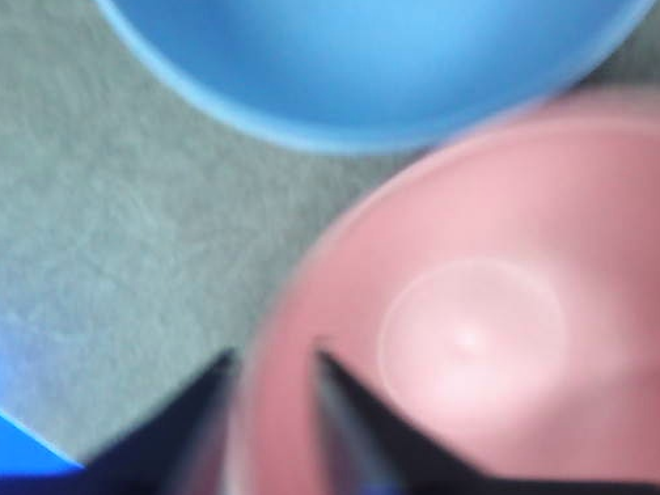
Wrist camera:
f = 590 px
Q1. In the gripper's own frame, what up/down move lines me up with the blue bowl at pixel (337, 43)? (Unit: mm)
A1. Up 65 mm.

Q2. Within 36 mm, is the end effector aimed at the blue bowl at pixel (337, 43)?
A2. No.

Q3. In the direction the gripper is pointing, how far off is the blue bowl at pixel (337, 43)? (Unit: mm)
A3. 74 mm.

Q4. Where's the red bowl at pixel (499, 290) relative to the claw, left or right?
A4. Right.

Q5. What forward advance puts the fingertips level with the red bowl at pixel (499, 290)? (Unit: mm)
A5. 48 mm.

